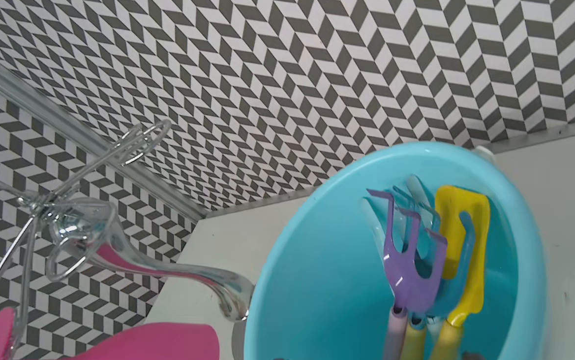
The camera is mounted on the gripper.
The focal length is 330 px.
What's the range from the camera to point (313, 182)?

65.0 cm.

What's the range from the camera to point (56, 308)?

71.6 cm.

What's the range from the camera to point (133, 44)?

53.6 cm.

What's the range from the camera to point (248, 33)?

44.8 cm.

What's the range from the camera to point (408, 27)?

36.1 cm.

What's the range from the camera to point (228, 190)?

78.1 cm.

